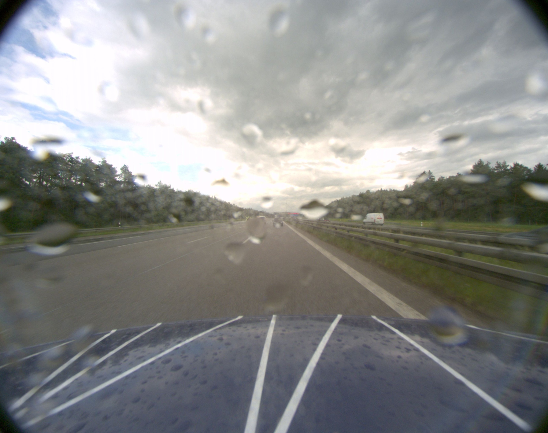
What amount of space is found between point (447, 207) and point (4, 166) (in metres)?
92.2

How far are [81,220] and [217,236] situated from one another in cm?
3403

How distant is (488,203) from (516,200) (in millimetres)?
4599

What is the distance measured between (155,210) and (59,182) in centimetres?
2050

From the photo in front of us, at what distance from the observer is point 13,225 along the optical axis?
23641 millimetres

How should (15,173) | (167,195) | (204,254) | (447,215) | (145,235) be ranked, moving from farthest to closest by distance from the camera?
(167,195) > (447,215) > (15,173) > (145,235) > (204,254)

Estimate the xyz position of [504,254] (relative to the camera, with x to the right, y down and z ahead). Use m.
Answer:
(6.25, 0.96, 5.24)

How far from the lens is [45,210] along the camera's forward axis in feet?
108

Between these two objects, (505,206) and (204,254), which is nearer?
(204,254)

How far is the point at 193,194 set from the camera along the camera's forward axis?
262ft

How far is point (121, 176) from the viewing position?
46.8 m

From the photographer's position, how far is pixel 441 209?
57559mm

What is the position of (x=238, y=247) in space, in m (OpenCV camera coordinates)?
(-2.04, 1.60, 10.68)

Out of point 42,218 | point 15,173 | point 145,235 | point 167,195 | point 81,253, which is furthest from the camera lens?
point 167,195

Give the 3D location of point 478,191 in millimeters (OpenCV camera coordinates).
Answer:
(49796, -6651, 47001)

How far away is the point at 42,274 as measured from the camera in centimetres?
625

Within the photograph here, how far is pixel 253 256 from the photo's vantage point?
819 cm

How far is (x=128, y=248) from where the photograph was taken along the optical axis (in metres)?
11.7

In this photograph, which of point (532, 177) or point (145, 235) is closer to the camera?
point (145, 235)

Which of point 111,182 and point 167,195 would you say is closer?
point 111,182

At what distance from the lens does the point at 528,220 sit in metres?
37.8

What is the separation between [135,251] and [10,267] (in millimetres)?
3998

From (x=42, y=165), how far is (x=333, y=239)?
129 feet
